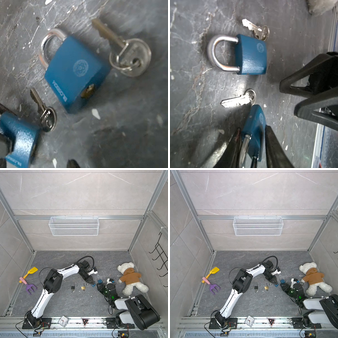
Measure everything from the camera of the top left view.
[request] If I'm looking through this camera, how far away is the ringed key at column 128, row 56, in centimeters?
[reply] 10.0 centimeters
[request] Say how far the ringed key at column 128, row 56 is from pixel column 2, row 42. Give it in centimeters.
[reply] 16.8 centimeters
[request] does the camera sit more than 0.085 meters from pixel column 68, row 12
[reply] yes
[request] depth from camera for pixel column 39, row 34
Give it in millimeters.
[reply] 151 millimeters
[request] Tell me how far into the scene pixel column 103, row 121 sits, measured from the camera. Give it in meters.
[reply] 0.108 meters
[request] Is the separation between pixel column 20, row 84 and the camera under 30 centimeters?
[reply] yes
